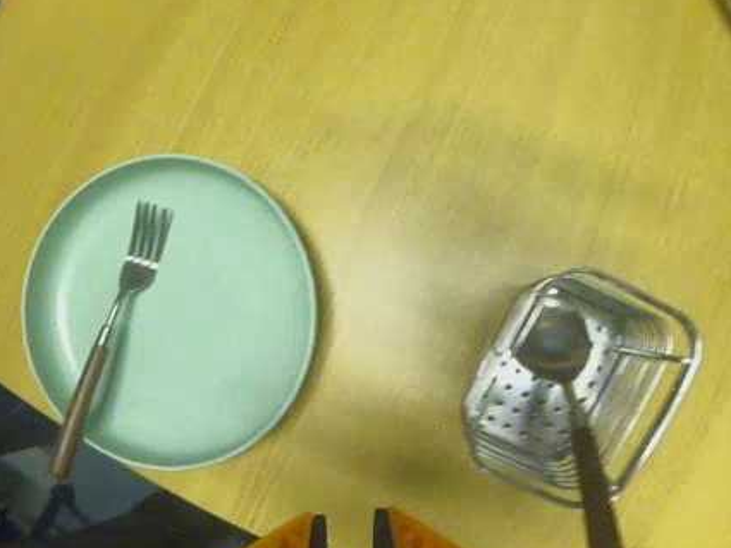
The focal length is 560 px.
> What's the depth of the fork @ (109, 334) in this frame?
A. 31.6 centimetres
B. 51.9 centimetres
A.
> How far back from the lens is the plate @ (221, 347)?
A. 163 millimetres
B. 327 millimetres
B.
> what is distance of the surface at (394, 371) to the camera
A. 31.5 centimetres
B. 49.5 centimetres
A.
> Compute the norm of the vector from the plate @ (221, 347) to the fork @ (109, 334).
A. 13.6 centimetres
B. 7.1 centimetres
B.
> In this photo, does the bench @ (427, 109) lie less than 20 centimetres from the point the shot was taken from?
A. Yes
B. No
B.
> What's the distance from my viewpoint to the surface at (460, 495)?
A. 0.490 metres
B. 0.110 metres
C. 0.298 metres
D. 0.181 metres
C.
